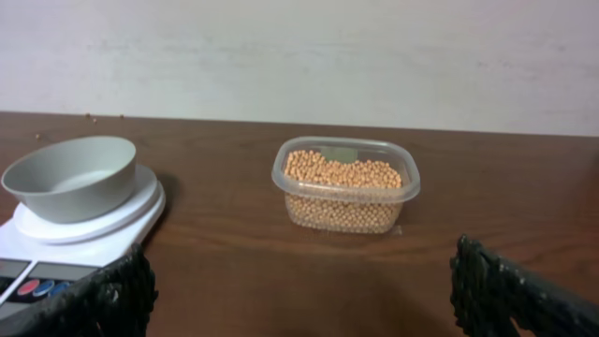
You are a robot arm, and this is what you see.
(1) Measured only along the gripper's pointing direction, how far away from the fingertips is the scale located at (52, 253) (centimeters)?
Solution: 15.4 centimeters
(2) How far from the camera would you say the bowl located at (78, 188) is (centimeters)?
Solution: 27.3 centimeters
(3) left or right of the jaws: the bowl located at (78, 188)
Solution: left
